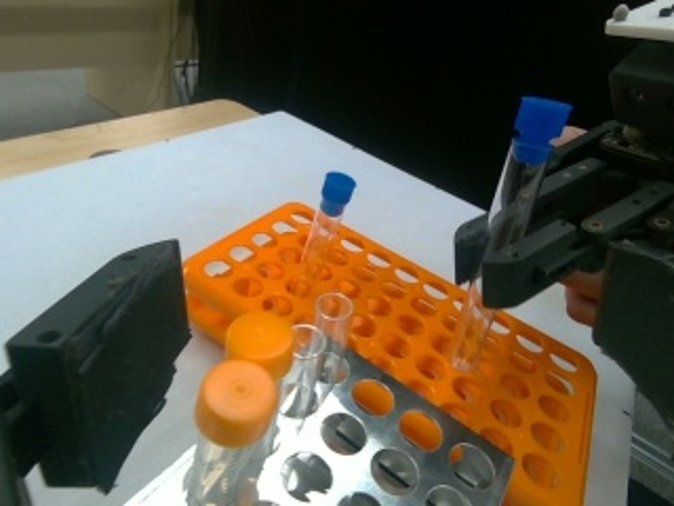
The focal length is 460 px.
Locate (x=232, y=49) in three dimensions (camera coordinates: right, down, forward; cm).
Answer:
(-32.1, -62.6, 140.9)

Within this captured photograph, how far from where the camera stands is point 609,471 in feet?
0.910

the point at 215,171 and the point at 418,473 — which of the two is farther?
the point at 215,171

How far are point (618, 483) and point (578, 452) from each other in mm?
76

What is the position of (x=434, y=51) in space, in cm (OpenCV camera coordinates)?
(24.0, -49.3, 111.5)

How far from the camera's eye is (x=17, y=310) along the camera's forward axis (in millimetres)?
278

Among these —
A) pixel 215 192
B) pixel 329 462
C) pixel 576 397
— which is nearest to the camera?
pixel 329 462

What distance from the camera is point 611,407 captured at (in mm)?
320

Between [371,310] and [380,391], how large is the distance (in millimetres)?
91

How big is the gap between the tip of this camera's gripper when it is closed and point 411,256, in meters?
0.315

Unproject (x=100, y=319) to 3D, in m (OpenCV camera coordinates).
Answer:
(-0.036, 0.010, 0.070)

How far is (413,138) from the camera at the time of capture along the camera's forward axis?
122.5cm

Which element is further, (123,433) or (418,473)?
(418,473)

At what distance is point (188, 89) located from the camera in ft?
5.991

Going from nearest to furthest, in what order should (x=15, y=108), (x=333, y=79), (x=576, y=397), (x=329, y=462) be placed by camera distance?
(x=329, y=462)
(x=576, y=397)
(x=333, y=79)
(x=15, y=108)

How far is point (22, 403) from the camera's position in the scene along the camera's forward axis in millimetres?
64

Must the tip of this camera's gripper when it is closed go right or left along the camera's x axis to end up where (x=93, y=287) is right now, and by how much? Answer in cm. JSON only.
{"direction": "left", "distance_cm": 5.2}

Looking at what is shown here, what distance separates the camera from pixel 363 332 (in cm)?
27.2

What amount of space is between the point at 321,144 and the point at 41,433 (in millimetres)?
541

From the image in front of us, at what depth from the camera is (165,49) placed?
1733mm

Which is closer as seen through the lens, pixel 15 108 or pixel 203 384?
pixel 203 384

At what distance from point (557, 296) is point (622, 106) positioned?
259mm

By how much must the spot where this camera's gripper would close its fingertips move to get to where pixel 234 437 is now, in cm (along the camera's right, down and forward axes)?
(-3.7, 4.5, 0.5)

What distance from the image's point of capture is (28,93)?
1981 millimetres

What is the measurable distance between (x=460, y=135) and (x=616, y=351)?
1130 millimetres

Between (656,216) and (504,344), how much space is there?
133 millimetres

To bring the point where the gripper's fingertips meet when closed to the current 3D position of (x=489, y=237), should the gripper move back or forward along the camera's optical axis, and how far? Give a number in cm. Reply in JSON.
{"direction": "forward", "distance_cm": 5.7}
